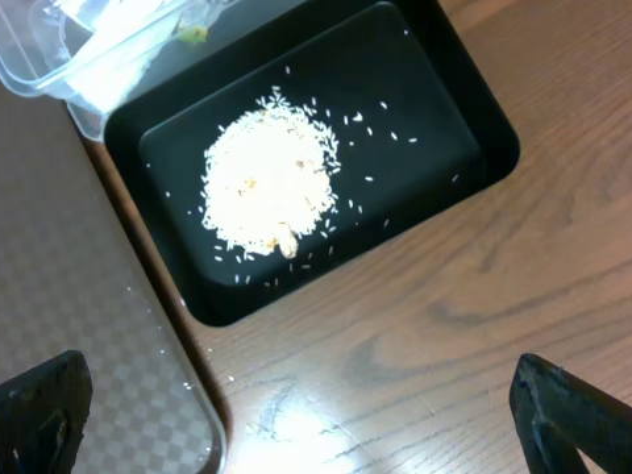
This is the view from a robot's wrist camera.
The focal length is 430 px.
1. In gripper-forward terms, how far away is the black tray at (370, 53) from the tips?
~31.1 cm
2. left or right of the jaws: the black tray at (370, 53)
right
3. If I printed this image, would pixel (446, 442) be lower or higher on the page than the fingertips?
lower
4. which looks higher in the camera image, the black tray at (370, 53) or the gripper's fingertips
the black tray at (370, 53)
